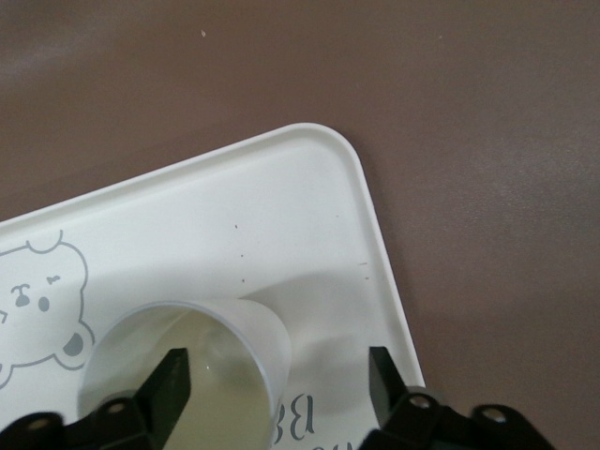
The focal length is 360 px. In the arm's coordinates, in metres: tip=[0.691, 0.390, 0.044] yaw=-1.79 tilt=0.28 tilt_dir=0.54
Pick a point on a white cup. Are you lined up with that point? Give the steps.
White cup: at (245, 382)
Spot straight below the gripper: (278, 358)
Offset right in the image ~ -0.030 m
Offset up in the image ~ -0.026 m
Image right, in the arm's axes = (cos(yaw), sin(yaw)) = (cos(-1.79), sin(-1.79)) = (-0.217, -0.976)
Image up, in the arm's axes = (-sin(yaw), cos(yaw)) = (0.976, -0.217)
Move = offset right * image right + offset up * image up = -0.030 * (-0.217, -0.976) + (-0.026) * (0.976, -0.217) = (-0.019, 0.035) m
Goal = tip + move = (0.691, 0.390) + (-0.019, 0.035) = (0.672, 0.425) m
Length of the move = sqrt((-0.019)**2 + 0.035**2) = 0.040 m
Lined up (within 0.02 m)? 0.040 >= 0.02, so no
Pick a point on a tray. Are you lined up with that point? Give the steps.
Tray: at (265, 219)
Spot straight below the gripper: (278, 358)
Offset right in the image ~ -0.018 m
Offset up in the image ~ 0.068 m
Image right, in the arm's axes = (cos(yaw), sin(yaw)) = (cos(-1.79), sin(-1.79)) = (-0.217, -0.976)
Image up, in the arm's axes = (-sin(yaw), cos(yaw)) = (0.976, -0.217)
Move = offset right * image right + offset up * image up = -0.018 * (-0.217, -0.976) + 0.068 * (0.976, -0.217) = (0.070, 0.003) m
Goal = tip + move = (0.691, 0.390) + (0.070, 0.003) = (0.761, 0.393) m
Length of the move = sqrt(0.070**2 + 0.003**2) = 0.070 m
Lined up (within 0.02 m)? 0.070 >= 0.02, so no
